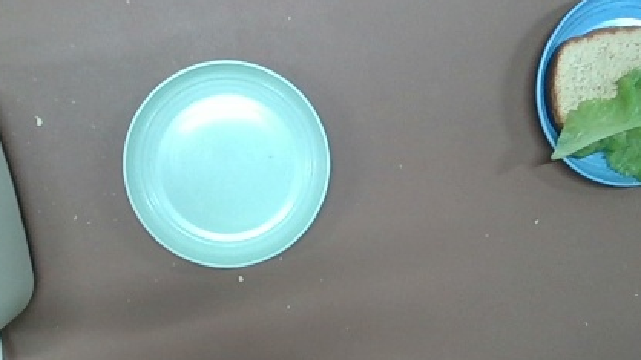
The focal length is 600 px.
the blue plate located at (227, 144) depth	58.5 cm
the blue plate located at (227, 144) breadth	19.8 cm
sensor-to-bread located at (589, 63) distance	57.7 cm
